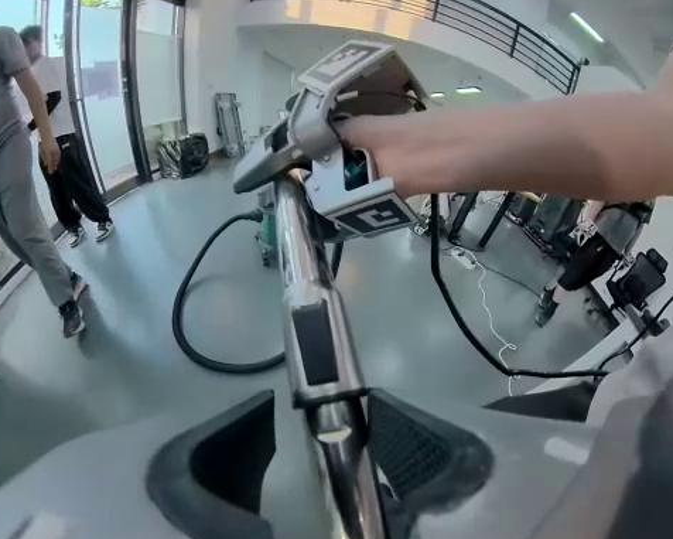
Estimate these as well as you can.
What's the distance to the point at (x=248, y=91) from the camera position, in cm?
357.1 centimeters

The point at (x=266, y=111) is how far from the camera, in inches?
186.6 inches

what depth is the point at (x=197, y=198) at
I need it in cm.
194.2 centimeters

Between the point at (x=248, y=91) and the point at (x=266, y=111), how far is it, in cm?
123.3 centimeters

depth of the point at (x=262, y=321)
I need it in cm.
98.8 centimeters

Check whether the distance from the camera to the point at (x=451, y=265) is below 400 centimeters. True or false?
true

